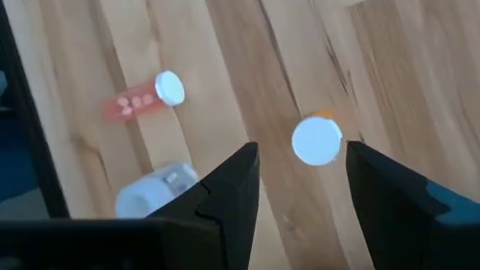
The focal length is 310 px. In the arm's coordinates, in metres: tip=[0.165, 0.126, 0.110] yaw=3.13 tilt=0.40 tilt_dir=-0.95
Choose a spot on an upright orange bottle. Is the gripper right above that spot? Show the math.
Upright orange bottle: at (317, 141)
Spot straight below the gripper: (324, 130)
Gap right in the picture: about -0.003 m
Gap up in the picture: about -0.005 m
Picture right, in the arm's axes = (cos(yaw), sin(yaw)) = (cos(3.13), sin(3.13)) = (-1.000, 0.012)
Picture up, in the arm's axes = (-sin(yaw), cos(yaw)) = (-0.012, -1.000)
Move = gap right * picture right + gap up * picture up = -0.003 * (-1.000, 0.012) + (-0.005) * (-0.012, -1.000) = (0.003, 0.005) m
Target = tip + move = (0.165, 0.126) + (0.003, 0.005) = (0.168, 0.131) m
Distance to move = sqrt(0.003^2 + 0.005^2) = 0.006 m
Lined up (within 0.02 m)? 0.006 < 0.02, so yes
